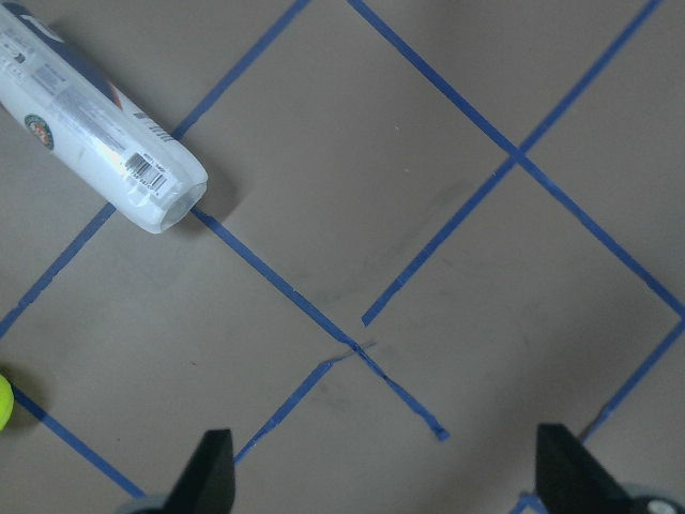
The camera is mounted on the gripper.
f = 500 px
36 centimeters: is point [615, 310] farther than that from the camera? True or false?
true
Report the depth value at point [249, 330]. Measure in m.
0.464 meters
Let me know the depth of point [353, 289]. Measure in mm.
466 millimeters
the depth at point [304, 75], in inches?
17.8 inches
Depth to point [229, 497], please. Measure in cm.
14.1 centimeters
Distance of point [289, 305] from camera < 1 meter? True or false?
true
